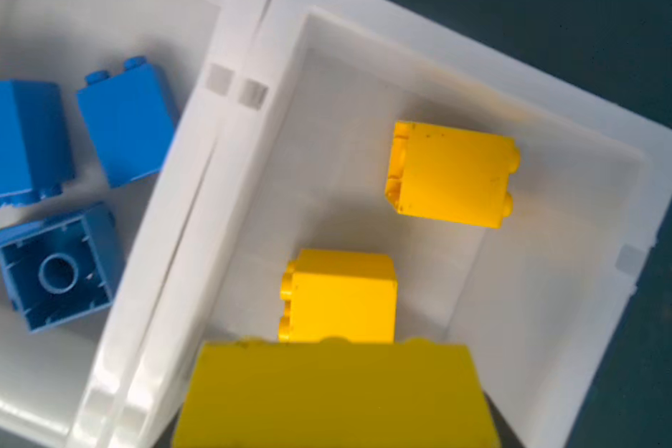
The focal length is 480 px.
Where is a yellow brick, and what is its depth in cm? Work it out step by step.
Position in the image: (336, 285)
Edge pixels: (281, 294), (396, 300)
Size in pixels = √((396 - 281)² + (300 - 294)²) = 115 px
True size ≈ 4.3 cm
Depth = focal length × true size / size in pixels = 480 × 4.3 / 115 = 17.9 cm
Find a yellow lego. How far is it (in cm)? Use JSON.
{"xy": [336, 446], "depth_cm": 6.8}
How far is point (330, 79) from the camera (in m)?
0.205
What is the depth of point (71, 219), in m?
0.168
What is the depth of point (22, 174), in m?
0.173
